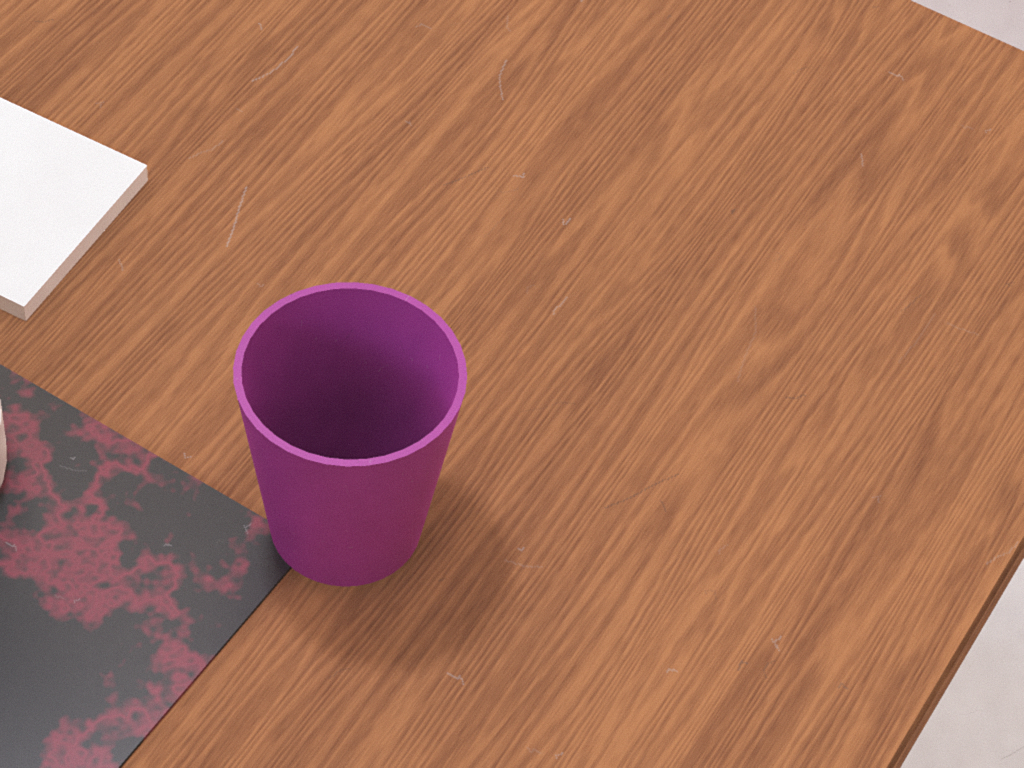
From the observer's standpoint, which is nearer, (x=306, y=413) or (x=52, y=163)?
(x=306, y=413)

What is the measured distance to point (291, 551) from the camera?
1035mm

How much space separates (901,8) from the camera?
126.7 cm

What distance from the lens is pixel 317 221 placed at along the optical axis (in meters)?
1.162

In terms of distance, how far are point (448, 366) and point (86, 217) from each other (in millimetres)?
218

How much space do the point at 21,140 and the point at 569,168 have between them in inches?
9.45

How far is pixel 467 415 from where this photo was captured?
1102mm

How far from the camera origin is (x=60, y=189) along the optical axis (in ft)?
3.773

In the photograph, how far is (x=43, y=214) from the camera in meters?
1.141

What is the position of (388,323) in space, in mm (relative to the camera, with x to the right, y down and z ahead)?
(-47, -23, 1020)

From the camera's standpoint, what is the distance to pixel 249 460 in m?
1.081

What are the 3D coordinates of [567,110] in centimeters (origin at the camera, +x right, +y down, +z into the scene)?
(2.5, -12.3, 121.2)

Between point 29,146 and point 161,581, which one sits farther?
point 29,146

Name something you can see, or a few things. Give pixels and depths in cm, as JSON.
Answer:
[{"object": "cup", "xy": [348, 406], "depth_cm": 105.5}]

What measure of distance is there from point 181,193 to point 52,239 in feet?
0.211

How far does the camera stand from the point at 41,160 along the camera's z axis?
3.804 ft

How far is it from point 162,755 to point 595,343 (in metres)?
0.263

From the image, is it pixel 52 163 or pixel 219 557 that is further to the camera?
pixel 52 163
